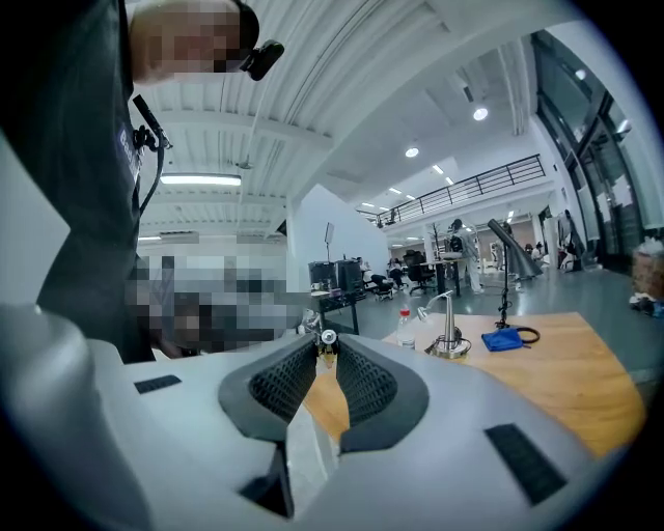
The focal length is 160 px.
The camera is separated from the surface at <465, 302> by 213.6cm.
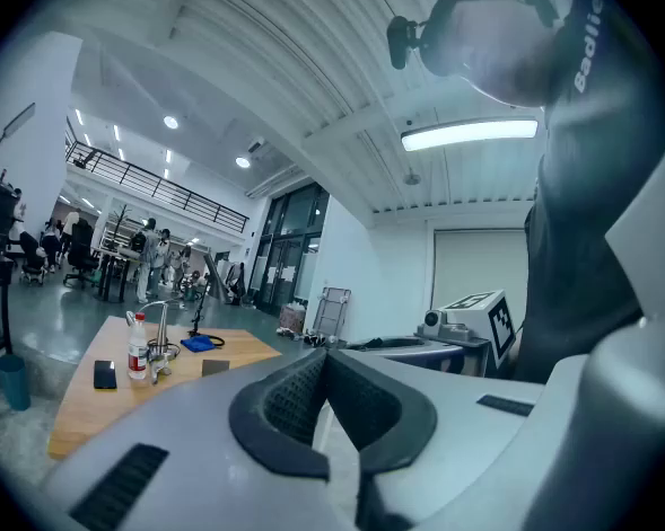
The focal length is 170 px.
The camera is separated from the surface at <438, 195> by 228.3cm.
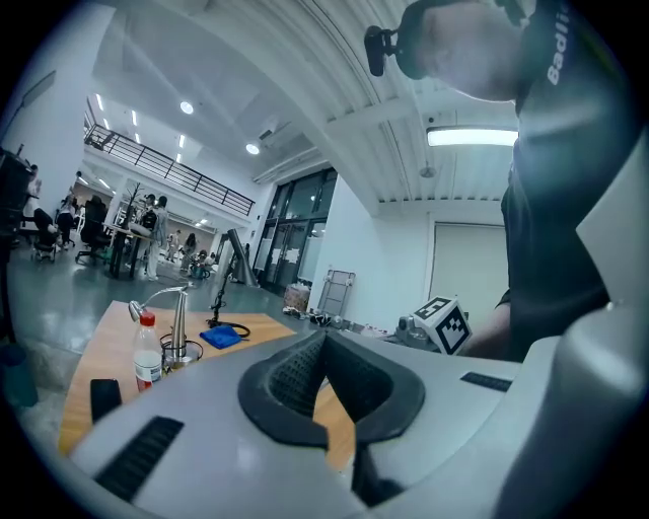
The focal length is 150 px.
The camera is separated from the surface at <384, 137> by 149.8cm.
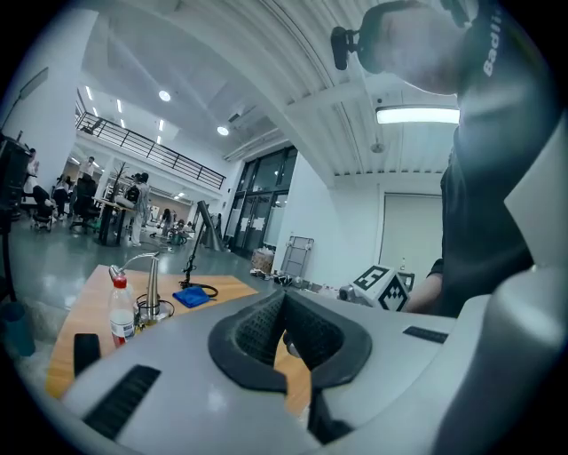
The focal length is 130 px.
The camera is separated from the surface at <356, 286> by 19.5cm.
